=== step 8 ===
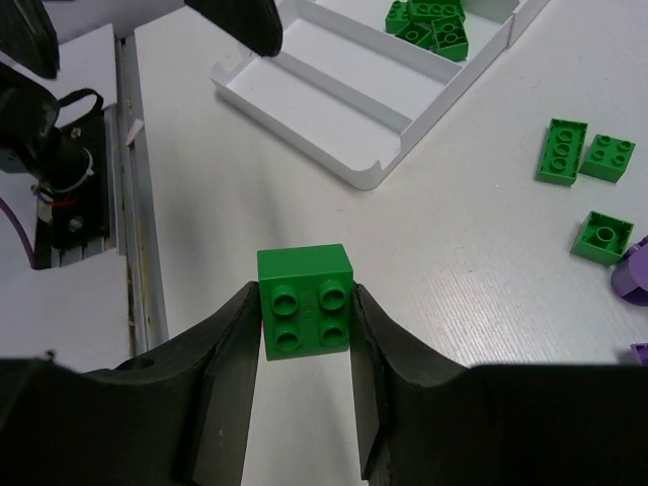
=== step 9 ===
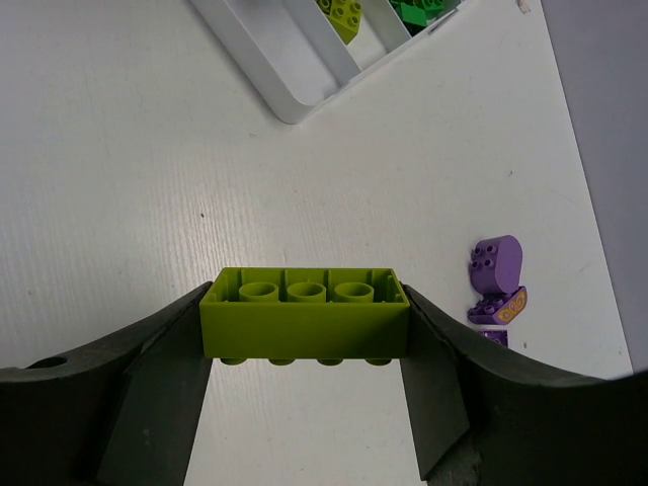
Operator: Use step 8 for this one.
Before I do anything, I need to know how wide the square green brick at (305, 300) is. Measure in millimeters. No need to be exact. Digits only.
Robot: 30
